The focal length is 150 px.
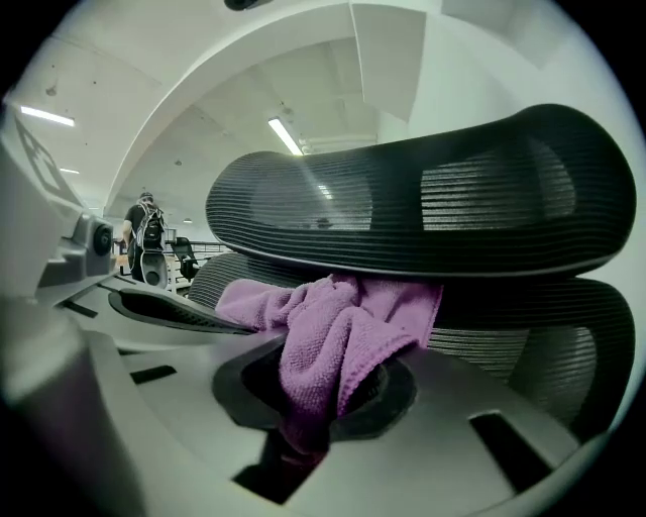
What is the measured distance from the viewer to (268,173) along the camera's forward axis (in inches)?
5.62

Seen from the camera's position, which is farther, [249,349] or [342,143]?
[342,143]

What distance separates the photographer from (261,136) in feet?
8.393

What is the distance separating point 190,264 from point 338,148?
336.0cm

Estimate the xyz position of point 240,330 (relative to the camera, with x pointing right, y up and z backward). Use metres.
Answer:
(-0.065, -0.062, -0.107)

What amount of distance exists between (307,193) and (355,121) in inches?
115.88

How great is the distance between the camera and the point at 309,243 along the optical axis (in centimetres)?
11.5

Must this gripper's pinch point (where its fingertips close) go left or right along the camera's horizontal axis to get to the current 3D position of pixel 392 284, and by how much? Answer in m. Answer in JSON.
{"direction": "right", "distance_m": 0.063}

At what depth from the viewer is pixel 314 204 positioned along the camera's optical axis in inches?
4.74

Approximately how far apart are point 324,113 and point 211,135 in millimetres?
2308

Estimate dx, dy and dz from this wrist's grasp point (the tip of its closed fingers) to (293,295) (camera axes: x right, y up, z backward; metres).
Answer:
(-0.013, 0.022, -0.004)

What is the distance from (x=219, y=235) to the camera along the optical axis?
144mm

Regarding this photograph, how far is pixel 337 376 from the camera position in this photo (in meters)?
0.066

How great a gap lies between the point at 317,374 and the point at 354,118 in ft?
9.911

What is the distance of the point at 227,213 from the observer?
0.142 meters

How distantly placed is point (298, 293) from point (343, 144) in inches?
116.43

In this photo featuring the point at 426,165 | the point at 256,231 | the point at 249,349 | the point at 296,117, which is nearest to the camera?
the point at 249,349

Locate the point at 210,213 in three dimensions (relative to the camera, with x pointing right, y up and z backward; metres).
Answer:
(-0.124, 0.045, -0.146)

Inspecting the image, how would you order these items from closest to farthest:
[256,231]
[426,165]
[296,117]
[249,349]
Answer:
[249,349] < [426,165] < [256,231] < [296,117]

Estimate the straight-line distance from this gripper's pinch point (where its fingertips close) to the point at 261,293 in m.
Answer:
0.052

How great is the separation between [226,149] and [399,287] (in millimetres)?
4219

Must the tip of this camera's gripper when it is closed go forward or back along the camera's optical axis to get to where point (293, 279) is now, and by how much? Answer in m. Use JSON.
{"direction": "forward", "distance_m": 0.043}

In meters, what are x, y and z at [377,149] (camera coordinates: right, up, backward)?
(0.048, 0.088, -0.109)

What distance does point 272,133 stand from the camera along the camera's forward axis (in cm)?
249.4

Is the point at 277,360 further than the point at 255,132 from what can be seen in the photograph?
No

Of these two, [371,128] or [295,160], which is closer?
[295,160]

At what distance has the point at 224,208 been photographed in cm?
14.3
